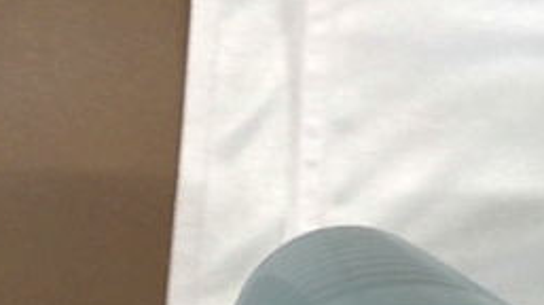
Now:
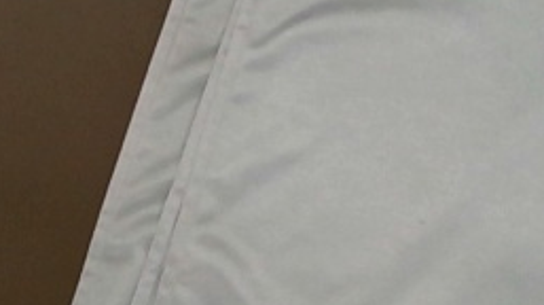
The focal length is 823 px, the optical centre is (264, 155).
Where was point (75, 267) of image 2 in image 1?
out of view
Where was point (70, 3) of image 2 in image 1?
out of view
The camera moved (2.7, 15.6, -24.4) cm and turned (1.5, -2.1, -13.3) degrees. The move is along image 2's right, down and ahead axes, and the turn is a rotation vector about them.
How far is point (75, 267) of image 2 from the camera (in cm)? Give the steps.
In image 1: out of view, so can't triangulate
Depth ≈ 58.2 cm
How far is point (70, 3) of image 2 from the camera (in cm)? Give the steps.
In image 1: out of view, so can't triangulate
Depth ≈ 57.2 cm
